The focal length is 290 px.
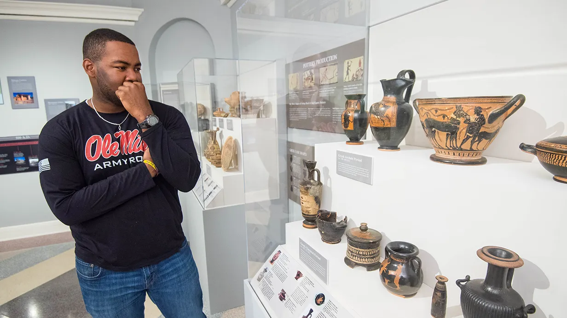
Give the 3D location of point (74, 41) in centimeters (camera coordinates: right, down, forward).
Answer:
(-249, -139, 348)

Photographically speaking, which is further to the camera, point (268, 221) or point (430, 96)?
point (268, 221)

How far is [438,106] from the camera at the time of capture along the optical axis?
0.88m

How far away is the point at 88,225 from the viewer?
104 centimetres

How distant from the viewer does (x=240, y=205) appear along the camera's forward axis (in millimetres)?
2262

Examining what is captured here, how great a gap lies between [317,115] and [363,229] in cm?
87

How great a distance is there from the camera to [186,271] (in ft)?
3.95

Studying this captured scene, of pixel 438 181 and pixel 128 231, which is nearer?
pixel 438 181

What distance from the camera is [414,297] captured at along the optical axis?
950 mm

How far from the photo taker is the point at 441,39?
3.50 ft

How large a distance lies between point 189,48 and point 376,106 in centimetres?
368

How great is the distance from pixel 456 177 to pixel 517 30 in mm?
477

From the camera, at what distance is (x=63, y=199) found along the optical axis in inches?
38.1

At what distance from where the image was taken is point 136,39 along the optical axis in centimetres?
389

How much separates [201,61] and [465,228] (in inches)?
91.7

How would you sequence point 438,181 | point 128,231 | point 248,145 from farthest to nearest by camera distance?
point 248,145, point 128,231, point 438,181

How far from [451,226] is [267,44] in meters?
1.63

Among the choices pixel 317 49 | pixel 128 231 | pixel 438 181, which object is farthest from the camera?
pixel 317 49

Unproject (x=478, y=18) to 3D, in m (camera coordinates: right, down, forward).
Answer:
(0.63, -0.46, 0.95)

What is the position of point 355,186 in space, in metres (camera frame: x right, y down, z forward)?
(0.31, 0.12, 1.24)

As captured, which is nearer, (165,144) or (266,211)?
(165,144)

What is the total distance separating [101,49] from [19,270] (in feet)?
9.69

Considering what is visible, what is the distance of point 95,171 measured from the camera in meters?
1.03
